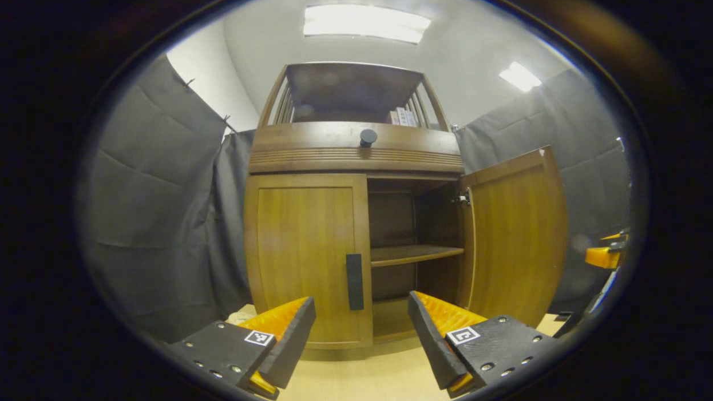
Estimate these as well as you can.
What's the distance from my viewpoint to the spot at pixel x=437, y=315?

3.7 inches.

Is distance camera to the spot at pixel x=290, y=330 smaller than 1.9 inches? Write 1 for yes and 0 for no.

0

Report the depth value at the spot at pixel x=258, y=326.

3.1 inches.

